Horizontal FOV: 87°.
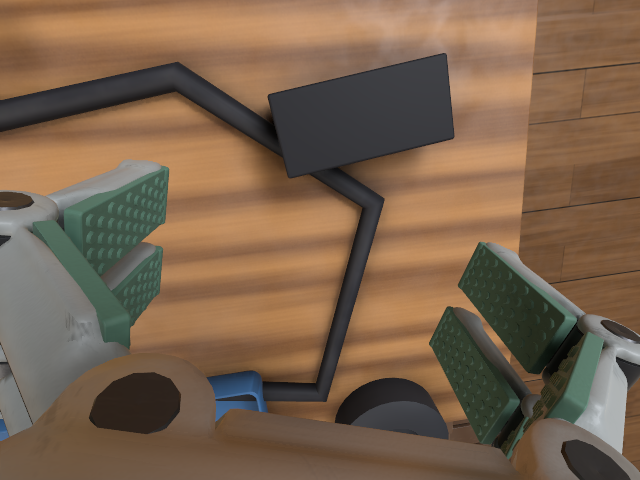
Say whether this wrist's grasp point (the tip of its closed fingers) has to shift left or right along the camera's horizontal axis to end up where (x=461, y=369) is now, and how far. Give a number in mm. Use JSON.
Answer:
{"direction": "right", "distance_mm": 52}

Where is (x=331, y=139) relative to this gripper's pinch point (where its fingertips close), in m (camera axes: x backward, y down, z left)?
(-0.117, -0.083, -0.010)

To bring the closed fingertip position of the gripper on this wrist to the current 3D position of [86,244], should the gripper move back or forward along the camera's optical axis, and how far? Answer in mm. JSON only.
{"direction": "back", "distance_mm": 55}

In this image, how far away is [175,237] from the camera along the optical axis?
30.5 cm

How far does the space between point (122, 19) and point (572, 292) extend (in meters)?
1.50

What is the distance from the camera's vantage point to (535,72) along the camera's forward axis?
0.99 m

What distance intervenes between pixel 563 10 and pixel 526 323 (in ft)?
4.11

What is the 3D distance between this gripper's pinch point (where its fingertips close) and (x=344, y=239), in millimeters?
195

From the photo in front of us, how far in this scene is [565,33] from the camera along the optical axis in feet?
3.18

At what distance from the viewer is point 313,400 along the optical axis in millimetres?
354

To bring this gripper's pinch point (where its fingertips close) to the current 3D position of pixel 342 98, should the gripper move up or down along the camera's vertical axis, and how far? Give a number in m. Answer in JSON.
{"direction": "up", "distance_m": 0.110}

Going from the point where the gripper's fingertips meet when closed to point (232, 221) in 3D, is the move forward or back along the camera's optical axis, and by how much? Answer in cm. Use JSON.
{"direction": "forward", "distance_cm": 17.8}

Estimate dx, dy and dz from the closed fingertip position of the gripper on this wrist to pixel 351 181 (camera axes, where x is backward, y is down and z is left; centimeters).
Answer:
(-16.5, -6.1, -2.9)

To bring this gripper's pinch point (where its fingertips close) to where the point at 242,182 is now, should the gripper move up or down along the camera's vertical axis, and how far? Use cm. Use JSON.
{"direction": "up", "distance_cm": 6.1}

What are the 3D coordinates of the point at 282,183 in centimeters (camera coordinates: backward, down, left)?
(-30.1, -5.0, 3.3)

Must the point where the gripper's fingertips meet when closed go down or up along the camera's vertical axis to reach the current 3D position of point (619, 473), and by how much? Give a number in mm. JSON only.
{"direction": "down", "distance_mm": 19}

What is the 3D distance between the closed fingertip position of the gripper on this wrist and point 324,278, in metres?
0.20

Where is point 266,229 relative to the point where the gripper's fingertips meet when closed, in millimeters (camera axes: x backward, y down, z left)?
(-183, -20, 48)

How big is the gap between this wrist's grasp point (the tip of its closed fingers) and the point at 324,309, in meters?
0.22

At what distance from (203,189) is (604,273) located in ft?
4.85
